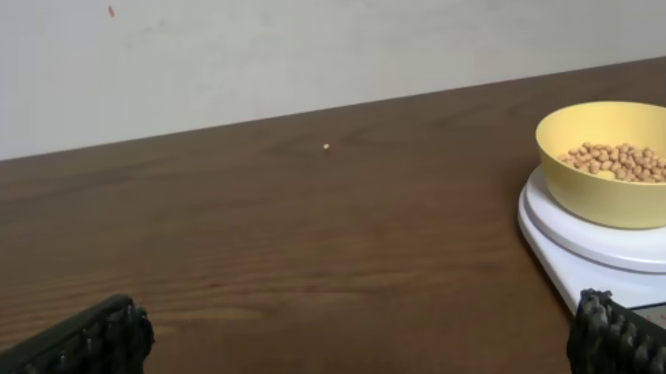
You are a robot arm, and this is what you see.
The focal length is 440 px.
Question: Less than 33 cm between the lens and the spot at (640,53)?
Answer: No

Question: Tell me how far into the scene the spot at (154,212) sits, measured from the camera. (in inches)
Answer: Close to 17.8 in.

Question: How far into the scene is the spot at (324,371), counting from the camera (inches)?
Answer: Its depth is about 10.8 in.

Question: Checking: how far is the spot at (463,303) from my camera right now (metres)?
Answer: It's about 0.300 m away.

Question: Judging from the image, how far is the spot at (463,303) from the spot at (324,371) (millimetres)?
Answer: Best guess: 103 mm.

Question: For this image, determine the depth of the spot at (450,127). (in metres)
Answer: It's 0.518 m away.

